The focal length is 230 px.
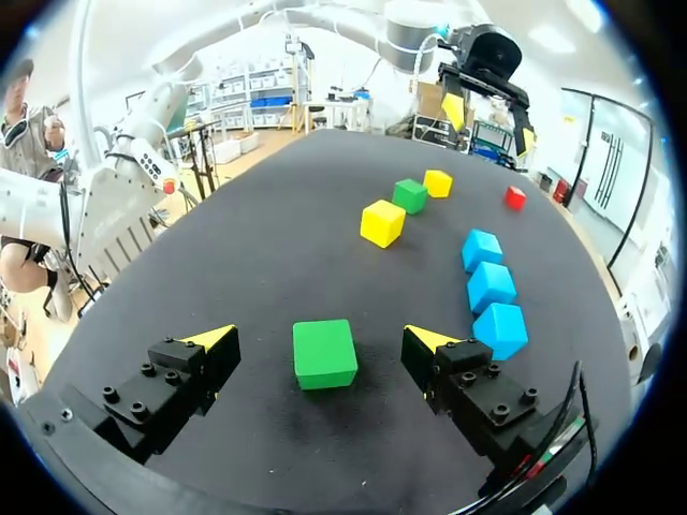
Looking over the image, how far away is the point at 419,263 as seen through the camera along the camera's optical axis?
7.58 inches

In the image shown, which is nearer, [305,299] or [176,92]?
[305,299]

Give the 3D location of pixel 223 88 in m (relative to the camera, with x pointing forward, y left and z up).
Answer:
(2.635, 1.642, 2.543)

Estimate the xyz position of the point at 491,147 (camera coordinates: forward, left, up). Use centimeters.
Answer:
(286.2, -280.6, 175.3)

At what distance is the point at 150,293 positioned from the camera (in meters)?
0.154

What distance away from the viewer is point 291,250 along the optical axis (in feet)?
0.663

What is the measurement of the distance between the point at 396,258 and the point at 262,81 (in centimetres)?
493.8

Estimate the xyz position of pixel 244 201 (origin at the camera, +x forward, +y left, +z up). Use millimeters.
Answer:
(272, 107, 62)

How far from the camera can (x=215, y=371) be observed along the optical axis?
74mm

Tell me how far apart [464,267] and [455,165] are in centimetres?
34.4

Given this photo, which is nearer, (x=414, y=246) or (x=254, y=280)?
(x=254, y=280)

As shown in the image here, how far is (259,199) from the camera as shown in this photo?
0.902ft

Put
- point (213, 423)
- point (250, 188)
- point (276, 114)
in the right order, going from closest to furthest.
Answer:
point (213, 423) < point (250, 188) < point (276, 114)

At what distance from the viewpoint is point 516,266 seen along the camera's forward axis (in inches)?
7.40

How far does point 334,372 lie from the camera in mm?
93

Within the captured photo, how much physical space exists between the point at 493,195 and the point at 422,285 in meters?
0.295

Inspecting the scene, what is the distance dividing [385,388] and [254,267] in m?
0.137

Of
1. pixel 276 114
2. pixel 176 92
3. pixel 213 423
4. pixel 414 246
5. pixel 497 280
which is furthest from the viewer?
pixel 276 114

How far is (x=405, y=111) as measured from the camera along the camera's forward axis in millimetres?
3328

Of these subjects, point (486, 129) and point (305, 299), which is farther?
point (486, 129)

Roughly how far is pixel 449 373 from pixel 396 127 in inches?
166.69

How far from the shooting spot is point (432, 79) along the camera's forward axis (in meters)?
2.800

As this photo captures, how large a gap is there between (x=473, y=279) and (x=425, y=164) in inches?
12.47
